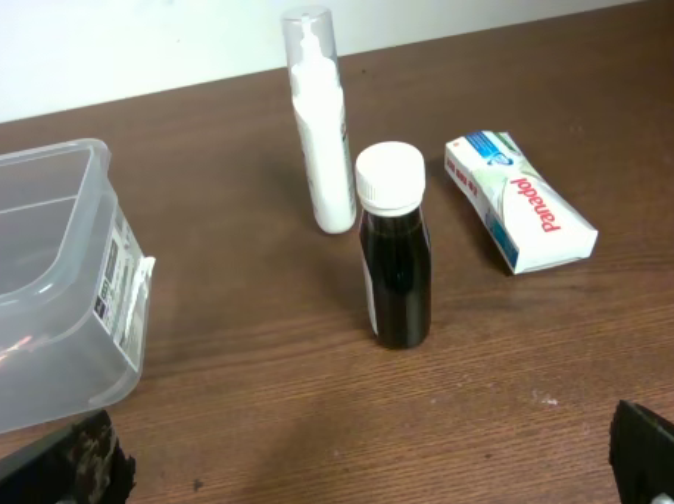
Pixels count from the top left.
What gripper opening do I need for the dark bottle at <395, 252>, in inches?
That'd be about 1.3 inches.
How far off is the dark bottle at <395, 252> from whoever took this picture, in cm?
The depth is 22.1 centimetres.
